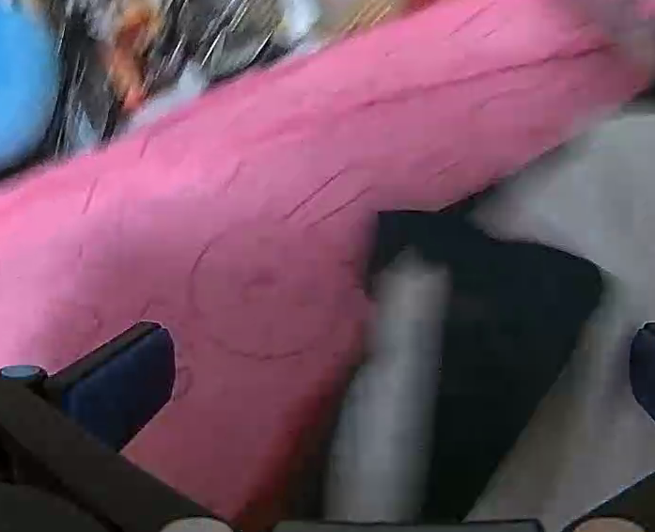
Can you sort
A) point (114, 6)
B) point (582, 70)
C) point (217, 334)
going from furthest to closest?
point (114, 6), point (582, 70), point (217, 334)

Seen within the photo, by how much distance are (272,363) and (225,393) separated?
0.018 metres

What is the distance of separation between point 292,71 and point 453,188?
0.409ft

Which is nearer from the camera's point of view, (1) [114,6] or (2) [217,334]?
(2) [217,334]

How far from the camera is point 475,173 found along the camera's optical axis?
0.874 ft

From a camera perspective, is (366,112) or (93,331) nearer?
(93,331)

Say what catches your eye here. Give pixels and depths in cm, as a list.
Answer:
- pink cover (240,193): 28.6 cm

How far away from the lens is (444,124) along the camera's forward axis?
29.2 centimetres

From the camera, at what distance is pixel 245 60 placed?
0.384 metres

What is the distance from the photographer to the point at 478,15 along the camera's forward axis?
0.346m

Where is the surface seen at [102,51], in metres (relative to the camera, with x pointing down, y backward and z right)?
(-0.114, -0.361, -0.126)

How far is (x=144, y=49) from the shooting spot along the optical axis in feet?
1.220

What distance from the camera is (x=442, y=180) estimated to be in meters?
0.266

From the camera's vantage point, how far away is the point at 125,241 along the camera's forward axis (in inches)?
10.95

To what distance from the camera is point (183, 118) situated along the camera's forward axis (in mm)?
331

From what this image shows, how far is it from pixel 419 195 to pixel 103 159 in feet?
0.505

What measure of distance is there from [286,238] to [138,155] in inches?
3.93

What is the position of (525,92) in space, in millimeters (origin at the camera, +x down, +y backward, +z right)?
(-76, -297, 88)
